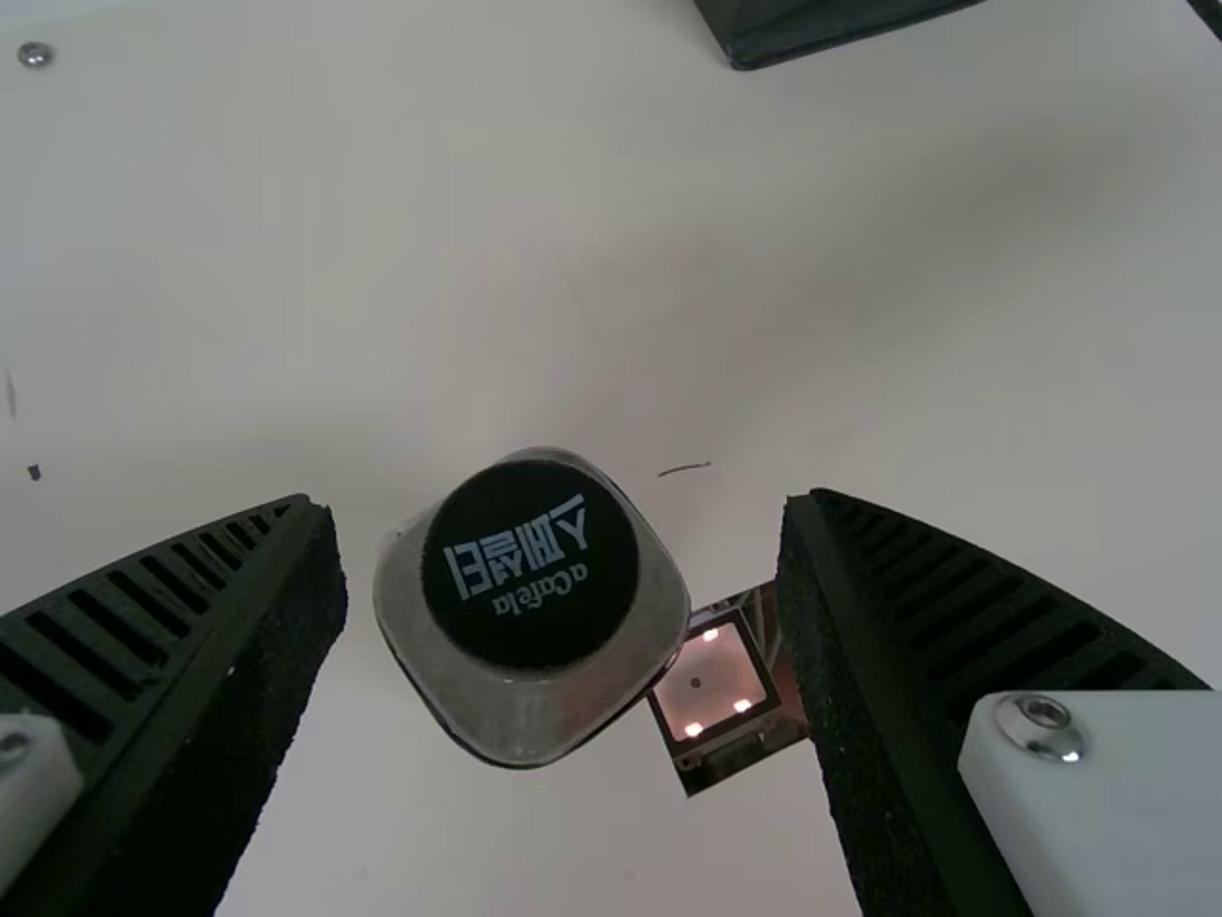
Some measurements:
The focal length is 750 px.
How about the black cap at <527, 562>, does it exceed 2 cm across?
yes
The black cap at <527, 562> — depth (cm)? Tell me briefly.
From the lens, the black cap at <527, 562> is about 13.2 cm away.
